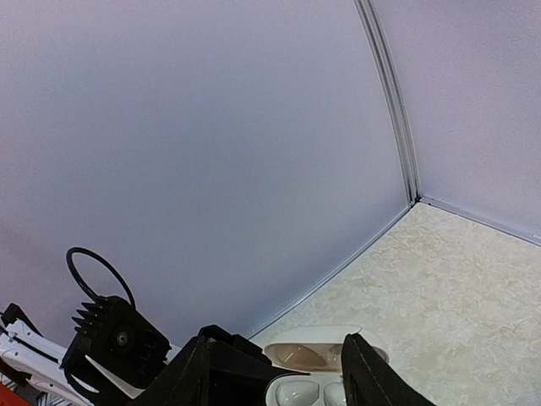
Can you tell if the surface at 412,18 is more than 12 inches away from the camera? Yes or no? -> Yes.
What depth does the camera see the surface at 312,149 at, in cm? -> 57.2 centimeters.
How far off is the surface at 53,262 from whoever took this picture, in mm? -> 389 millimeters.
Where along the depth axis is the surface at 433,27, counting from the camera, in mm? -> 435 millimeters.
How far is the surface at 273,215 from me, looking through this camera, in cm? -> 56.7 centimeters.
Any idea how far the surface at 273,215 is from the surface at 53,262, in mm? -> 424 millimeters.
